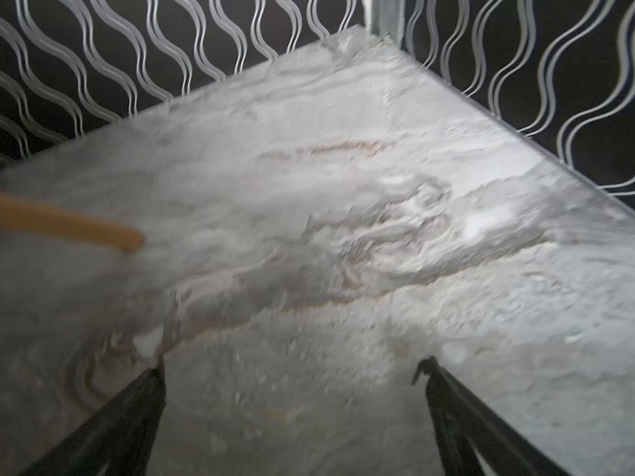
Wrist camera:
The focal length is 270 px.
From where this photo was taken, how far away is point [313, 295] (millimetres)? approx. 168 mm
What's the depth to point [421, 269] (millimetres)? approx. 168 mm
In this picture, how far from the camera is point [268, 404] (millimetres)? approx. 138 mm
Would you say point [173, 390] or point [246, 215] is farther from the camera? point [246, 215]
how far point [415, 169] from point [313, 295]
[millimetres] approx. 123 mm
